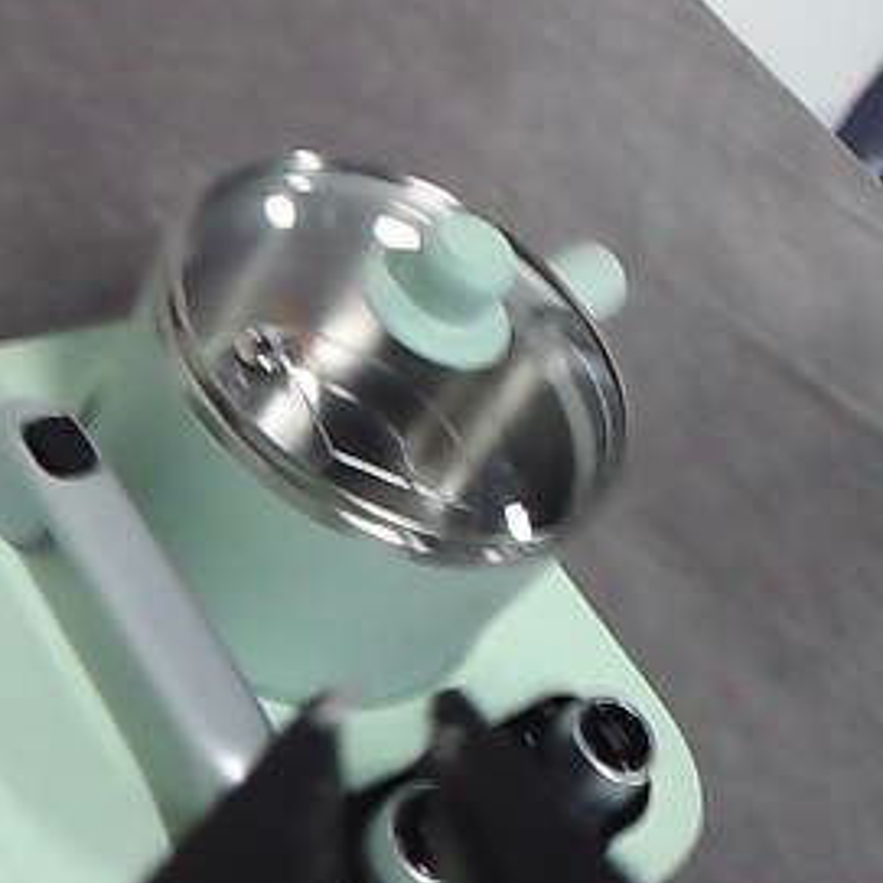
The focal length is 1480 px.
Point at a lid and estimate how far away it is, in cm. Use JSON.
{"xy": [379, 350], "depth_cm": 44.2}
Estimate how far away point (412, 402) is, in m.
0.442
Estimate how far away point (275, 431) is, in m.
0.404
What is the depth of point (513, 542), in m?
0.423
